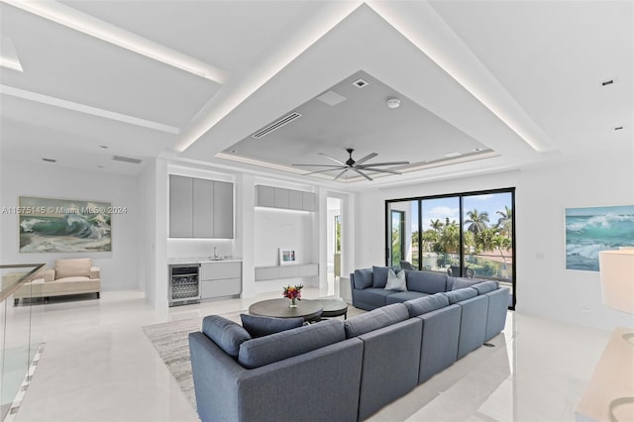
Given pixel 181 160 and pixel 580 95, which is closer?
pixel 580 95

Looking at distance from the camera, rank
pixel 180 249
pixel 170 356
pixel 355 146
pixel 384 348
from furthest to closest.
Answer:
pixel 180 249
pixel 355 146
pixel 170 356
pixel 384 348

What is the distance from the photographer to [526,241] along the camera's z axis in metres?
5.75

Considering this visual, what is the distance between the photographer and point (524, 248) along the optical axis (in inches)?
227

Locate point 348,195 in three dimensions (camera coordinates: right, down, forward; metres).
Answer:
(0.92, -0.45, 9.06)

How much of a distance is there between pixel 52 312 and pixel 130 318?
1636 millimetres

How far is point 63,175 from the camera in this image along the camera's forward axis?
22.2 feet

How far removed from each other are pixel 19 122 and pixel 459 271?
26.1ft

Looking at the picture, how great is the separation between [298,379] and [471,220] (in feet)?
19.4

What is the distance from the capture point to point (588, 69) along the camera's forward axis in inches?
97.9

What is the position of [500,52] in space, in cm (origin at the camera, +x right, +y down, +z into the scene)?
(136, -117, 227)

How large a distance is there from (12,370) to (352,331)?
9.77 feet

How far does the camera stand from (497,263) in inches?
245

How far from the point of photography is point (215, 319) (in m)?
2.31

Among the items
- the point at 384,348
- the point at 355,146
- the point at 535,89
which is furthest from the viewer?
the point at 355,146

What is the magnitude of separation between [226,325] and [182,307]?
13.8 feet

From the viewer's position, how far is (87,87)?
2986 mm

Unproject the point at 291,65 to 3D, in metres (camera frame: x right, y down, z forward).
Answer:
(-0.21, -1.18, 2.51)

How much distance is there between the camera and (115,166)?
667 centimetres

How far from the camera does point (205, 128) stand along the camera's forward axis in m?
4.15

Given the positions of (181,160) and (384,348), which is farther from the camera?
(181,160)

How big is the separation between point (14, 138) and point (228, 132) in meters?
3.61

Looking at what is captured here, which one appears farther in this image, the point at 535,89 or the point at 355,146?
the point at 355,146
